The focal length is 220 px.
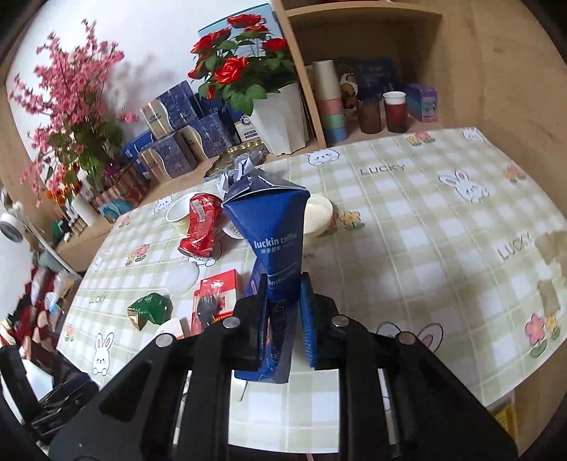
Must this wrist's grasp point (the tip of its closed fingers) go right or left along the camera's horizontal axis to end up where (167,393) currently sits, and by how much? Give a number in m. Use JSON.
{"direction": "left", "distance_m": 0.036}

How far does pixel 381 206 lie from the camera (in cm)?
31.2

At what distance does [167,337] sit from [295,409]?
0.562 feet

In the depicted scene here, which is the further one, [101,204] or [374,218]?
[101,204]

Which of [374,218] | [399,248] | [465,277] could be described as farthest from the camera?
[374,218]

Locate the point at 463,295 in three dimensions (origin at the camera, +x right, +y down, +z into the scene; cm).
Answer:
(20.1, 7.7, 17.4)

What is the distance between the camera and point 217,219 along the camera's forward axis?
1.030 feet

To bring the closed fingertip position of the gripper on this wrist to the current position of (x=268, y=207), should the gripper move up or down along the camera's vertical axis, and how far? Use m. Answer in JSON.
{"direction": "up", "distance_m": 0.044}

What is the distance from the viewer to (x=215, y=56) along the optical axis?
35.7cm

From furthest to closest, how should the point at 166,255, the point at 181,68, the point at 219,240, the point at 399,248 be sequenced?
1. the point at 181,68
2. the point at 166,255
3. the point at 219,240
4. the point at 399,248

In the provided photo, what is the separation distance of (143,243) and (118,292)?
14.2 cm

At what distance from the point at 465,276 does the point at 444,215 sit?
4.17 inches

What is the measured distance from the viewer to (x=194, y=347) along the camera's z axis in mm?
67

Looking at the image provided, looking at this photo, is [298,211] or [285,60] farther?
[285,60]

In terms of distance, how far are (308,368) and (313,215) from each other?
22.6cm

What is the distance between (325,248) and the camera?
0.29m

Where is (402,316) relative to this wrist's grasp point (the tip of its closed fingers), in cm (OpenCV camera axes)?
(12.3, 5.6, 6.2)

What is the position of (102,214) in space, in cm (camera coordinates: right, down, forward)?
(-78.8, -5.8, 70.7)

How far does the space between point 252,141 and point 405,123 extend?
20.70 inches

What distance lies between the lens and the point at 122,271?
0.40m

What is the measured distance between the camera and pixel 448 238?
23.0cm

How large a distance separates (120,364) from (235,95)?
1.883 ft

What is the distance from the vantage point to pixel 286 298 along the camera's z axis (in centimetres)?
9.6

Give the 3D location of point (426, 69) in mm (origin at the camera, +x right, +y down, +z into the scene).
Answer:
(451, -497, 438)

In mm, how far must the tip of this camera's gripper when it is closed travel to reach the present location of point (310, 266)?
151

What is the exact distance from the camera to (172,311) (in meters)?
0.28
